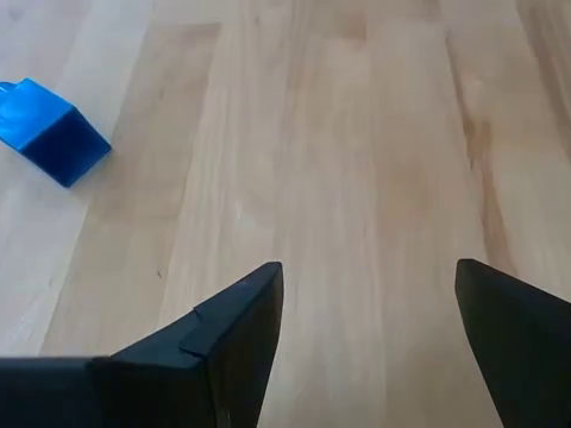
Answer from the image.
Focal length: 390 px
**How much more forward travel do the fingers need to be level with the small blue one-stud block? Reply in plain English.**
About 8.4 cm along the axis.

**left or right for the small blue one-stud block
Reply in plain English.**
That's left.

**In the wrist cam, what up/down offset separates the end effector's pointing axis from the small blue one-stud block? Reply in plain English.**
I'd say 3.8 cm up.

